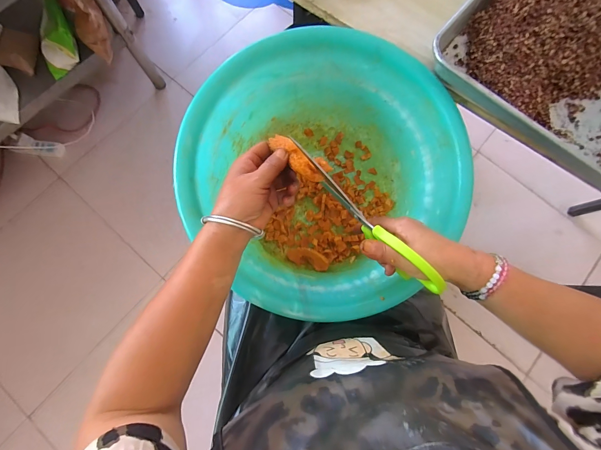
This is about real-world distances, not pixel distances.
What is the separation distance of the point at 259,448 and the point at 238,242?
0.188 meters

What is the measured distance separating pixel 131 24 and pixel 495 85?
4.922 feet

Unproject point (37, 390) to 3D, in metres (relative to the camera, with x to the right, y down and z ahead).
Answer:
(-1.005, 0.631, 1.149)

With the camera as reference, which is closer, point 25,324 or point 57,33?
point 57,33

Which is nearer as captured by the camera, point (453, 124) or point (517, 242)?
point (453, 124)

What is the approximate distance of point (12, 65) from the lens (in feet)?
2.874

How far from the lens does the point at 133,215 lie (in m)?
1.229

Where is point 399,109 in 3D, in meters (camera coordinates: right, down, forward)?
(0.172, -0.199, 0.489)

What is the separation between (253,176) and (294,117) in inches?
11.48

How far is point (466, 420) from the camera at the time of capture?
23.2 centimetres

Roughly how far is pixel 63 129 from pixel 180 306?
4.329 ft

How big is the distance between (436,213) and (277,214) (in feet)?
0.938

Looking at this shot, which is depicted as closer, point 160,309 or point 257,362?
point 160,309

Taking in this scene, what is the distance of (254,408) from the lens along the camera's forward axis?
11.33 inches

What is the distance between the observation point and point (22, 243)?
116.5 cm

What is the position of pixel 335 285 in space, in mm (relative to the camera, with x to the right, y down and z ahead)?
(58, 99, 479)

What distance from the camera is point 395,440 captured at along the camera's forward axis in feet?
0.656

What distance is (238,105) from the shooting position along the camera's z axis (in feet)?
1.556

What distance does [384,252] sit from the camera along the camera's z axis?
0.318 meters

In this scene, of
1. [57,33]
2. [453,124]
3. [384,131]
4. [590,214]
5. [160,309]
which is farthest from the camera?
[590,214]

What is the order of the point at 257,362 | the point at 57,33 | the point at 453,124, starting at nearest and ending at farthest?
the point at 453,124 → the point at 257,362 → the point at 57,33

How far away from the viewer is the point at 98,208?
3.908 feet

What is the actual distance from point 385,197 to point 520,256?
0.990 meters
